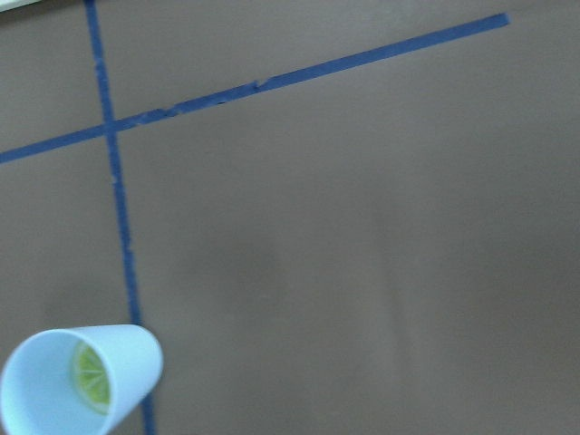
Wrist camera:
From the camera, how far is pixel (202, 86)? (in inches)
13.5 inches
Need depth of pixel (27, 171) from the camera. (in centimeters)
36.1 centimeters
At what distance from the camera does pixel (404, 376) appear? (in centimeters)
30.4 centimeters
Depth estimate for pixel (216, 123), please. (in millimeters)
338 millimeters
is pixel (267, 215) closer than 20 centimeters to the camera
No
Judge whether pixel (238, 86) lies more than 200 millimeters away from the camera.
Yes
